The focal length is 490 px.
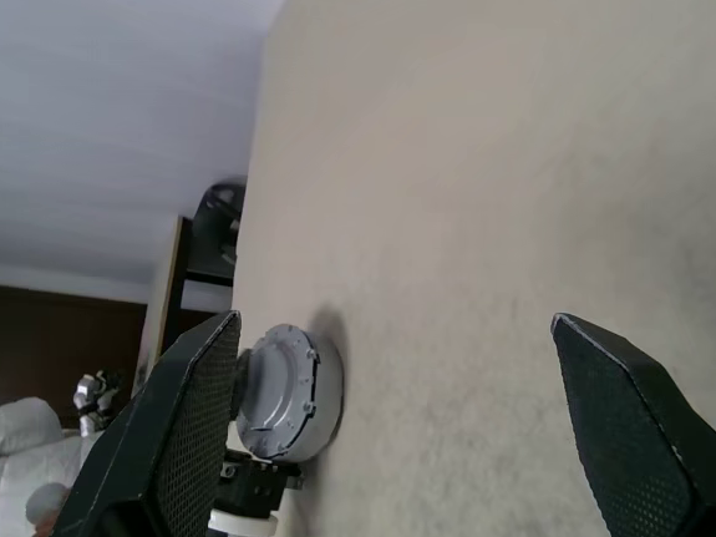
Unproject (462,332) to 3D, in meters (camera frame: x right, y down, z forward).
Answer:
(0.047, 0.029, 0.226)

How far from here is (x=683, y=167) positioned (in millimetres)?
146

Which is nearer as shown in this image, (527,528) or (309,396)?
(527,528)

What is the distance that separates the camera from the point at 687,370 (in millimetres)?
136

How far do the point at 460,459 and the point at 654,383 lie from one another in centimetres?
15.1

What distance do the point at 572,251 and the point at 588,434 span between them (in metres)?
0.102

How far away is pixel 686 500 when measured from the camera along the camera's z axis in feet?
0.208

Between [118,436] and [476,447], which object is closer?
[118,436]

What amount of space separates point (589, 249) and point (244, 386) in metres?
0.238

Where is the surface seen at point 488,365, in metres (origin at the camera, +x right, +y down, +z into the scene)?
(0.054, 0.040, 0.208)

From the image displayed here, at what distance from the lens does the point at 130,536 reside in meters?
0.059

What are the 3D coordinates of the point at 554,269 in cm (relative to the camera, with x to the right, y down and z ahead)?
(7.3, 0.0, 18.4)

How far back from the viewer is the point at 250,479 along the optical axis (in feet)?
1.018

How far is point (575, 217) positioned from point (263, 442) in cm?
23.6

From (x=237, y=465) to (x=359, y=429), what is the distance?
8.5cm

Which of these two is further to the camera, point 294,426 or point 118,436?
point 294,426

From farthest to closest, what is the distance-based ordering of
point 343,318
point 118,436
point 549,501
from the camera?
point 343,318
point 549,501
point 118,436

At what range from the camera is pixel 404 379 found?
0.854 feet

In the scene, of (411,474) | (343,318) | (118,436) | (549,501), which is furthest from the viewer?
(343,318)

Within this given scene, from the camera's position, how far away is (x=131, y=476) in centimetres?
6.0

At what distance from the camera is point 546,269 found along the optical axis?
0.188 m

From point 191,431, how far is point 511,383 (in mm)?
151

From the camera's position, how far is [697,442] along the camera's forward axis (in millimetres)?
68
